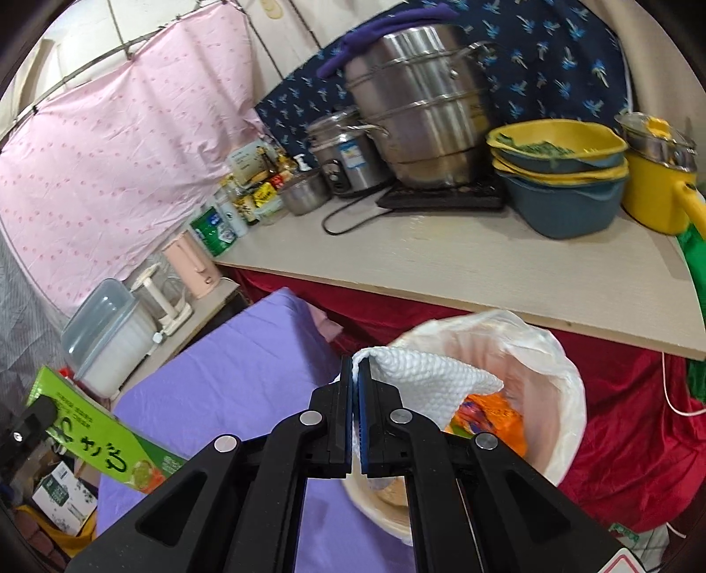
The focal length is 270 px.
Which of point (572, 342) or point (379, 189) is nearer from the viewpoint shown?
point (572, 342)

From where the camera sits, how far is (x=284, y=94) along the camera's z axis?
0.883 metres

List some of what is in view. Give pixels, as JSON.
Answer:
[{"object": "green box", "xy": [102, 441]}]

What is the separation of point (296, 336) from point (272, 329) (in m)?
0.067

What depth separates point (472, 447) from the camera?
6.3 cm

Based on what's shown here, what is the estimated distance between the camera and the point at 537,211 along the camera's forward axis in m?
0.309

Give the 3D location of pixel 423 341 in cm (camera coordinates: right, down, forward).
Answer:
(8.4, 5.6, 32.8)

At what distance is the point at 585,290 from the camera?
23.8cm

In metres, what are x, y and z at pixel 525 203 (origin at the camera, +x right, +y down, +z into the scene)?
(0.248, -0.136, 0.327)

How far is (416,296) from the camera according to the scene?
36.9 centimetres

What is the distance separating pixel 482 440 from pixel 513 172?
1.183 feet

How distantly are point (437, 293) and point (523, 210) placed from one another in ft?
0.662

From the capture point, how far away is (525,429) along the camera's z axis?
26.3cm

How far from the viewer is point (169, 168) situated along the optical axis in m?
0.841

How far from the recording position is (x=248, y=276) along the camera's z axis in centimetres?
87.3

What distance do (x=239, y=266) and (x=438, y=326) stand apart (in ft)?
2.186

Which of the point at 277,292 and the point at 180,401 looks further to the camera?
the point at 277,292
